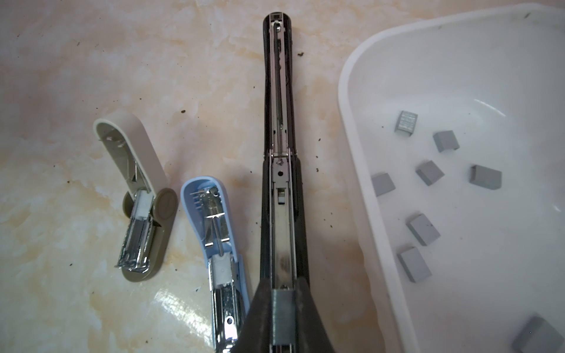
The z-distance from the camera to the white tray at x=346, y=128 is ten centimetres.
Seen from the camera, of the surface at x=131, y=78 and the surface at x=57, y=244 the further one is the surface at x=131, y=78.
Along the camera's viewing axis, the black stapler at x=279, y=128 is fifteen centimetres out.
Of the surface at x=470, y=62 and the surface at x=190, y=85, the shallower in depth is the surface at x=470, y=62.
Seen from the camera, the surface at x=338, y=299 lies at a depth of fourteen centimetres.
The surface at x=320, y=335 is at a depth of six centimetres.
